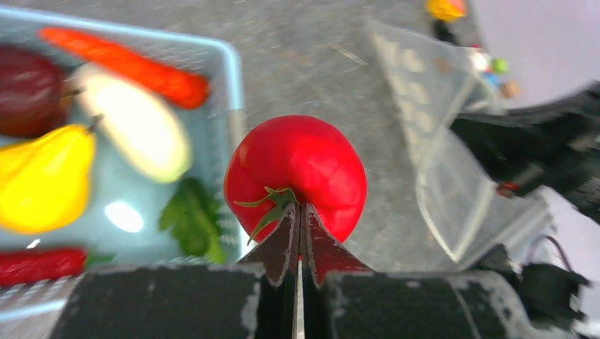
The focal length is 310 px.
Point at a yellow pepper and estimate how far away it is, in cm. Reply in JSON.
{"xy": [44, 176], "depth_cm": 22.2}
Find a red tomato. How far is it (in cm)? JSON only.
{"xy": [296, 175], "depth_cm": 14.2}
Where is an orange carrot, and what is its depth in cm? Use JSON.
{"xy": [127, 63], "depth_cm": 26.0}
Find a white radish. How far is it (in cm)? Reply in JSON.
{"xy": [137, 120], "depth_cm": 26.7}
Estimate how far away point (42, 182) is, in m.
0.221
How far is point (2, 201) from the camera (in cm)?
21.3
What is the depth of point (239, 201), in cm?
15.6
